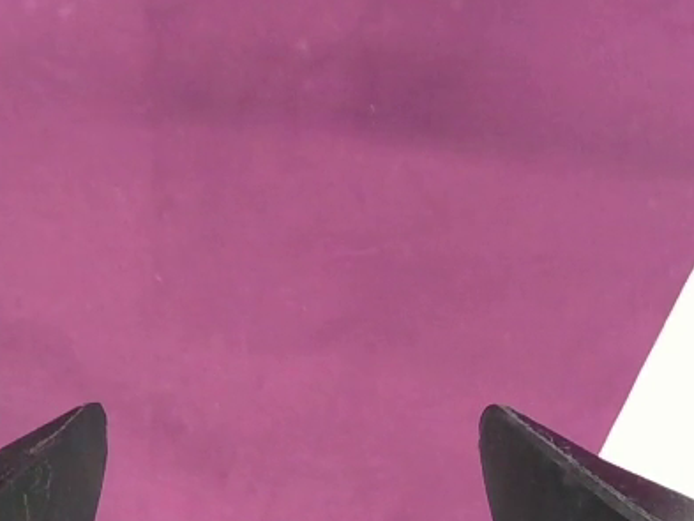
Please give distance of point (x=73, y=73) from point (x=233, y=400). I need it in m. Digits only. 0.136
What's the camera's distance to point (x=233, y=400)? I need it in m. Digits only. 0.280
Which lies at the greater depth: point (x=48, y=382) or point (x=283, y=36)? point (x=48, y=382)
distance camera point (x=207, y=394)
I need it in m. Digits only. 0.280
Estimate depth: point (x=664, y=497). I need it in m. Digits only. 0.093
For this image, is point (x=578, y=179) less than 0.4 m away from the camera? yes
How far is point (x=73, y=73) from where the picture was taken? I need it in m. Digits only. 0.223
